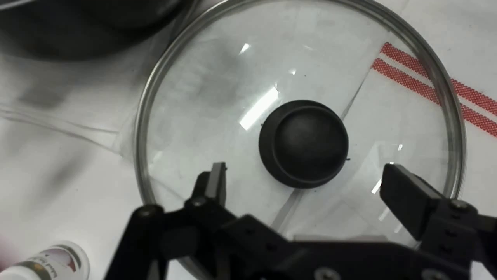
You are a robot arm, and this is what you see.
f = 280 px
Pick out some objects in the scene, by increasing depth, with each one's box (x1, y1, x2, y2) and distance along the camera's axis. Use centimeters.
black pot: [0, 0, 191, 60], 15.3 cm
glass pot lid: [135, 0, 465, 245], 19.8 cm
red striped white towel: [288, 42, 497, 244], 22.9 cm

